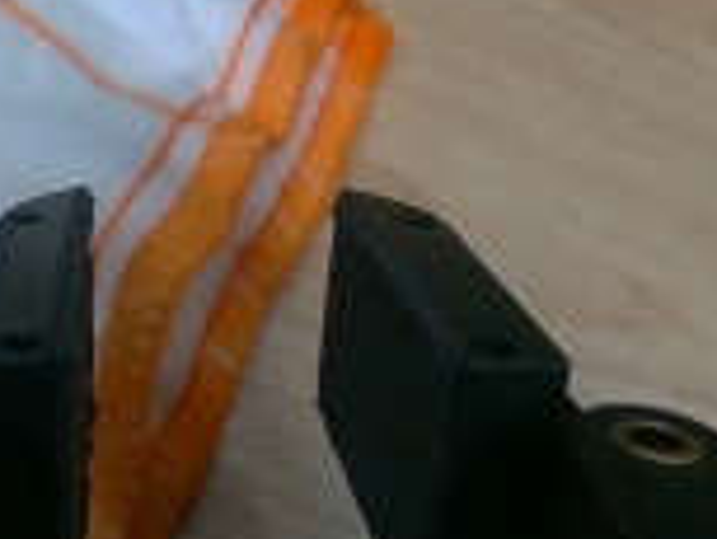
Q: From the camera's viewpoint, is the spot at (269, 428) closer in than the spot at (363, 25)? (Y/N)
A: Y.
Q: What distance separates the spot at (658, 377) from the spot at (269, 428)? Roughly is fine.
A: Approx. 53 mm.
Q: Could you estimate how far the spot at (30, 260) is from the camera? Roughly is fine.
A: Approx. 83 mm.
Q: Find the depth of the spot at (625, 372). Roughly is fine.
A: Approx. 147 mm.
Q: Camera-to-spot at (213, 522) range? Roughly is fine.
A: Approx. 122 mm.
